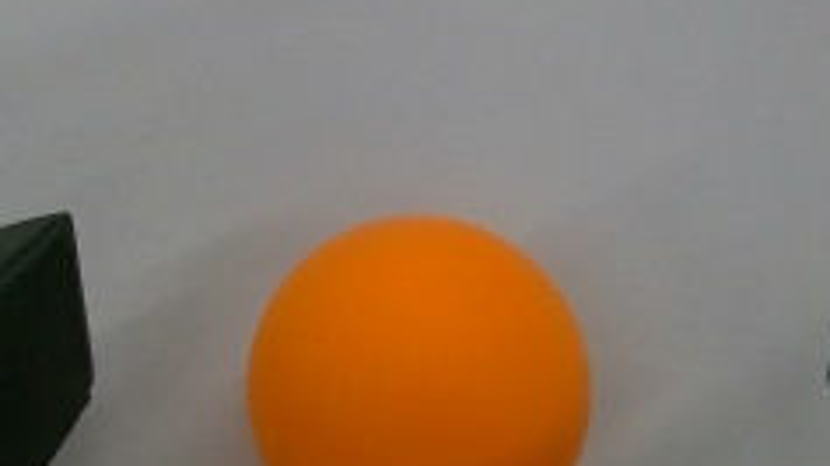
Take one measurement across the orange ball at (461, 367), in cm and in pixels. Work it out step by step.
Actual size ≈ 3.8 cm
Opposite edges: (268, 464), (572, 312)
Size in pixels = √((572 - 268)² + (464 - 312)²) = 340 px
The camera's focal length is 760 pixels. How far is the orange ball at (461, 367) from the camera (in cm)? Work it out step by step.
Distance = focal length × actual size / size in pixels = 760 × 3.8 / 340 = 8.5 cm
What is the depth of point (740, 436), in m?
0.116
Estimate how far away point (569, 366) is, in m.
0.083
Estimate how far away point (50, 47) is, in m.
0.132
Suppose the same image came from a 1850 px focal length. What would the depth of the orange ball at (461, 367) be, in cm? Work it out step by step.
Distance = focal length × actual size / size in pixels = 1850 × 3.8 / 340 = 20.7 cm
